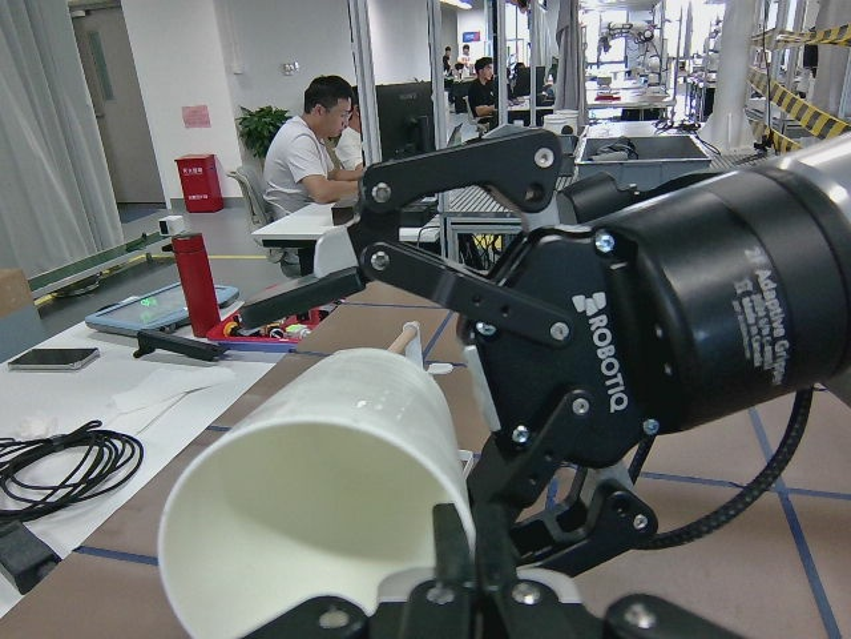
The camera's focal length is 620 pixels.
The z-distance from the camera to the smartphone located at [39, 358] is 127.2 cm.
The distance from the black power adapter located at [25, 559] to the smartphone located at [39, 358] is 69.5 cm.
